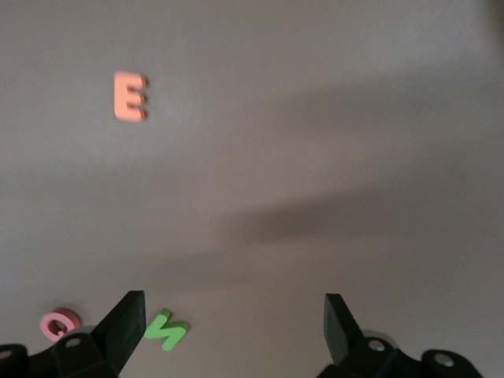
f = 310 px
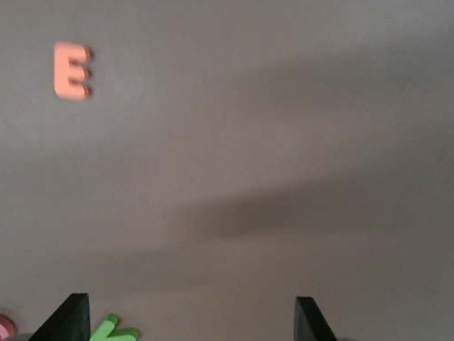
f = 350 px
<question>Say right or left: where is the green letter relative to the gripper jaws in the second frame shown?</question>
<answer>left</answer>
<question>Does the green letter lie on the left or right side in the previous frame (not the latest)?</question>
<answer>left</answer>
